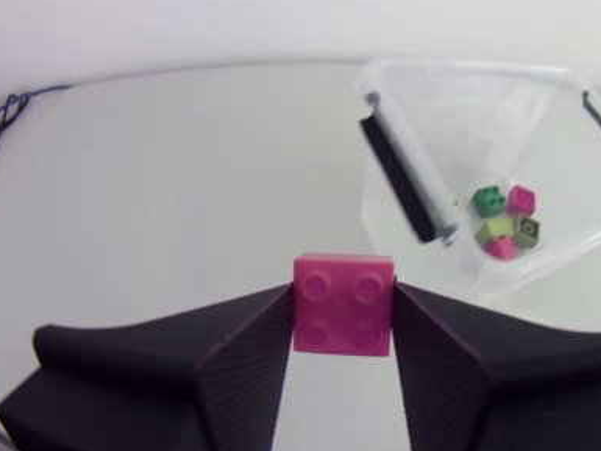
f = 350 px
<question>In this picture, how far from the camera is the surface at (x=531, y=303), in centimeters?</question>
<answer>~33.2 centimetres</answer>
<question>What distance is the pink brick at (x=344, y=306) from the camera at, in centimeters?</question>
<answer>~10.6 centimetres</answer>
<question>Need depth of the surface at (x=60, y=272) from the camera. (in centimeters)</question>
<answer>~32.8 centimetres</answer>
